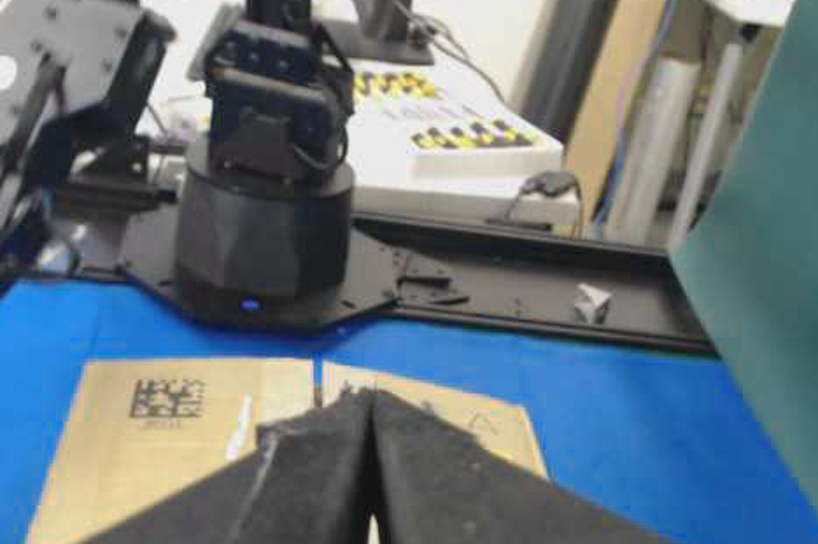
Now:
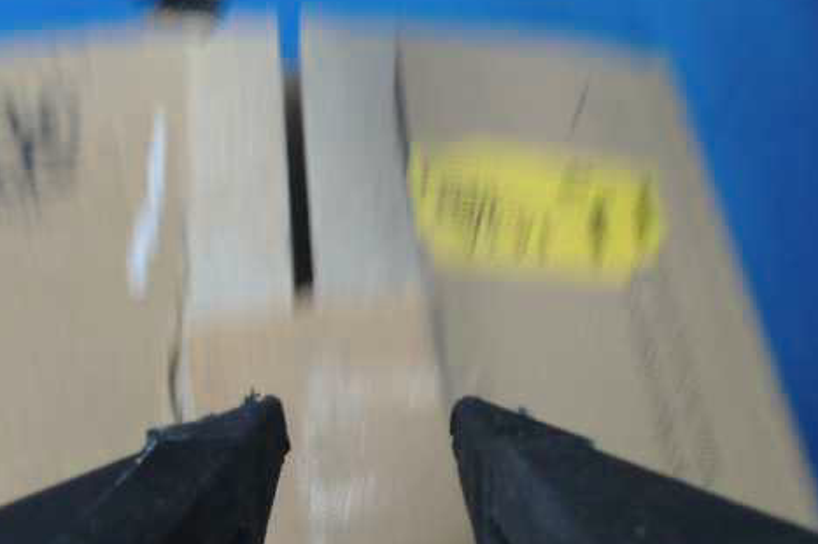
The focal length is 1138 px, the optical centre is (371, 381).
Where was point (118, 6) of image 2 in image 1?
hidden
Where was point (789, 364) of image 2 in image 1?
out of view
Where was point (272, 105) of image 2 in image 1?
[308, 393]
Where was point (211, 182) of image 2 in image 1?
[272, 424]
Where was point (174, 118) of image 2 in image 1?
[254, 394]
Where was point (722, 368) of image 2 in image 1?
hidden
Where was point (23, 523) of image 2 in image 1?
on the gripper
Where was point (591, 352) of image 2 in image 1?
hidden
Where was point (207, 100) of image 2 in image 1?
[273, 388]
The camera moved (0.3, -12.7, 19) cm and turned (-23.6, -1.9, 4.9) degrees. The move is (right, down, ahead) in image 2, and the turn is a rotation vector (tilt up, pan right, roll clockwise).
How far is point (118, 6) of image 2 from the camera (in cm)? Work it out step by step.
Same point in image 1: hidden, so can't triangulate
Depth by eye ≈ 46.6 cm
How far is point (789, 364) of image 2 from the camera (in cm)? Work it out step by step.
Same point in image 1: out of view, so can't triangulate
Depth by eye ≈ 38.7 cm
